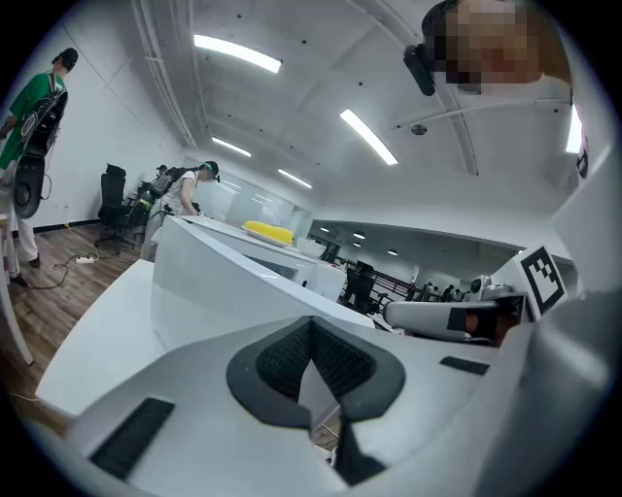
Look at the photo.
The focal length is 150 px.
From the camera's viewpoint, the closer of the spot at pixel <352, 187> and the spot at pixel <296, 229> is the spot at pixel <352, 187>.
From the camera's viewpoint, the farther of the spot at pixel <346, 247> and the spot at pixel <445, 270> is the spot at pixel <346, 247>.
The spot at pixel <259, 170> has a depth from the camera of 4.9 m.
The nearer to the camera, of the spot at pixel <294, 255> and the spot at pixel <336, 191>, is the spot at pixel <294, 255>.
